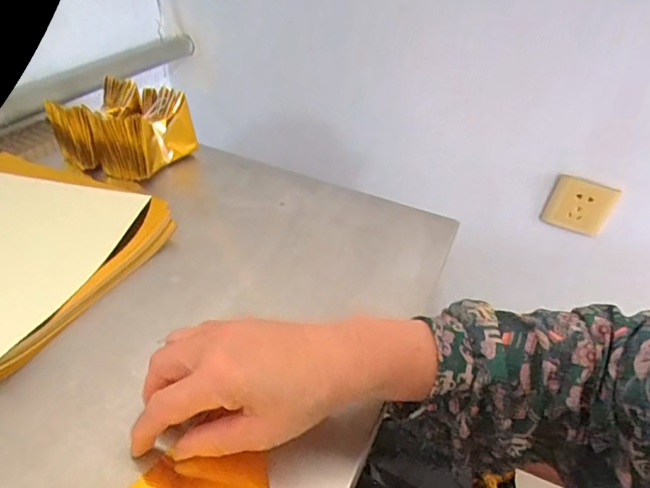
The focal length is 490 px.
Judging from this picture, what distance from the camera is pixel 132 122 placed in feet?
1.71

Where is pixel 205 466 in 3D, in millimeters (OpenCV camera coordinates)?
(-76, 143, 313)

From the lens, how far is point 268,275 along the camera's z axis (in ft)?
1.53

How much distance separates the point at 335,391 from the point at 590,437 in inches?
7.19

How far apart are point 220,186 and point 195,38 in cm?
42.9

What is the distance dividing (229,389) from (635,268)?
0.72m

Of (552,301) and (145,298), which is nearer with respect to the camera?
(145,298)

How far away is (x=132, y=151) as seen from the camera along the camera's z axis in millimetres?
538

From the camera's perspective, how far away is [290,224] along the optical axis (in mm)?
521

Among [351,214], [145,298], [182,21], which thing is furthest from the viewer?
[182,21]

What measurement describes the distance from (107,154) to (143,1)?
0.41 metres

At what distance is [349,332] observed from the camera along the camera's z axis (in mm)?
316

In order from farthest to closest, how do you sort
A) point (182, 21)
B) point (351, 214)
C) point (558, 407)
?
point (182, 21) → point (351, 214) → point (558, 407)

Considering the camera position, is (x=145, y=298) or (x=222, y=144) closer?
(x=145, y=298)

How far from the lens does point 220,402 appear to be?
11.35 inches

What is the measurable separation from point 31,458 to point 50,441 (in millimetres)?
14

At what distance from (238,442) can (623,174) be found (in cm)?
64.6

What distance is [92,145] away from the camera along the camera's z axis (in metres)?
0.55

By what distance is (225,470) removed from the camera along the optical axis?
313mm

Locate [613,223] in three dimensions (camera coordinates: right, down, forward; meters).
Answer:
(0.434, -0.031, 0.735)

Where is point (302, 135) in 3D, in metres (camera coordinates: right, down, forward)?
(-0.043, -0.204, 0.920)

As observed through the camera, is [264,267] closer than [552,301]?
Yes

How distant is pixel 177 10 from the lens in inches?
32.81
